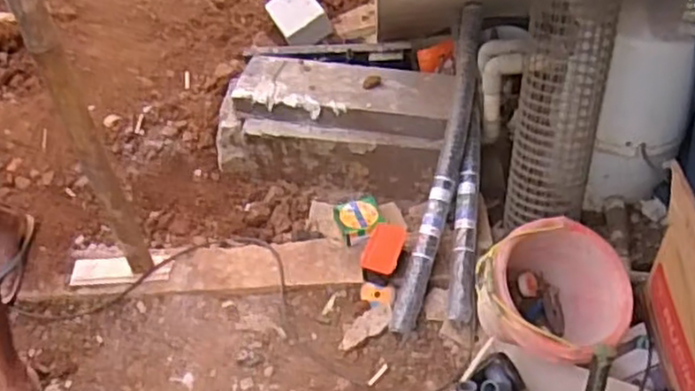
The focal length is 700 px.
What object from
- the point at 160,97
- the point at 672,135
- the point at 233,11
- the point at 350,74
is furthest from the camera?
the point at 233,11

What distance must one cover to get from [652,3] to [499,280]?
2.038 feet

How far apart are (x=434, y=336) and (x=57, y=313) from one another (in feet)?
2.733

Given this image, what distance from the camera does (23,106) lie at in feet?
6.106

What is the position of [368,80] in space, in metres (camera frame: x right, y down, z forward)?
(0.050, -0.275, 1.670)

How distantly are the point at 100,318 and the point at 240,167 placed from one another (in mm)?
486

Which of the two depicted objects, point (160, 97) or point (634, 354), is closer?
point (634, 354)

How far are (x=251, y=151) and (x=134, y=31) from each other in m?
0.642

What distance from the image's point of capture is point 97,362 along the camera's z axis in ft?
4.919

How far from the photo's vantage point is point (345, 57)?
5.729 feet

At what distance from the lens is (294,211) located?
1718 millimetres

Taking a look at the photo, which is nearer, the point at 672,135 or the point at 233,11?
the point at 672,135

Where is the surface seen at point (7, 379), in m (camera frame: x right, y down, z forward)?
(-0.654, 0.355, 1.339)

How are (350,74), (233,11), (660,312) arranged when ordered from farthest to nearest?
(233,11) → (350,74) → (660,312)

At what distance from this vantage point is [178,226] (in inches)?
65.93

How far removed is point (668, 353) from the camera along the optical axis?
1.281 m

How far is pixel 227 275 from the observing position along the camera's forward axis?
1582 millimetres

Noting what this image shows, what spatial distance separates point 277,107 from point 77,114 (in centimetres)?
54.2

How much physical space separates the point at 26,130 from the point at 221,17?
0.663 metres

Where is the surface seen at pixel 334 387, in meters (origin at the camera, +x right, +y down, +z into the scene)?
(-0.027, 0.399, 1.443)

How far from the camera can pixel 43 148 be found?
1.780 metres

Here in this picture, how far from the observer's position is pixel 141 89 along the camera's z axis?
192.6 cm

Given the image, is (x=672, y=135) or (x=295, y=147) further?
(x=295, y=147)
